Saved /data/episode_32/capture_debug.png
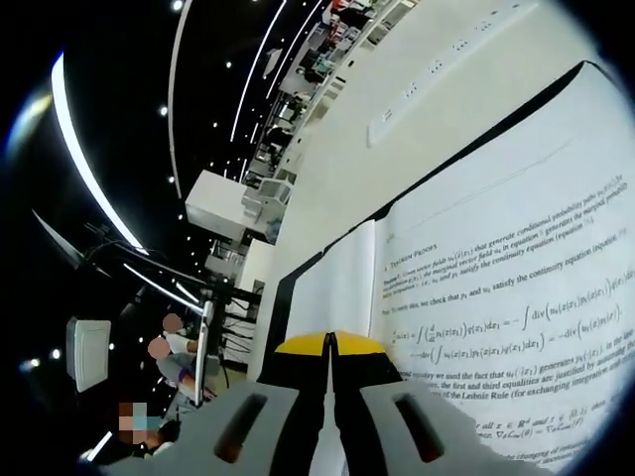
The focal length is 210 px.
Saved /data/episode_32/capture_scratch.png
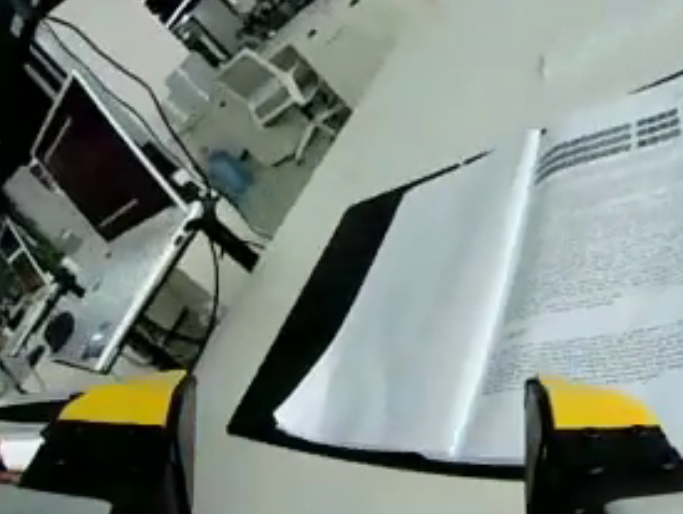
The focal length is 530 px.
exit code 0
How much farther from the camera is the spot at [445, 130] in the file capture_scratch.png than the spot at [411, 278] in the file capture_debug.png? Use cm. 53.0 centimeters.
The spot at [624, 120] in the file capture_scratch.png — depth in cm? 36.1 centimeters.
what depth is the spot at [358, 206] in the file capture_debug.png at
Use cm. 20.3 centimeters.
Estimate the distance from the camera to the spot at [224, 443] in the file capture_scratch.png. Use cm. 50.0 centimeters.
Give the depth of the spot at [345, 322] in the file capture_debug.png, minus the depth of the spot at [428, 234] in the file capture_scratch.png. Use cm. -35.6 centimeters.
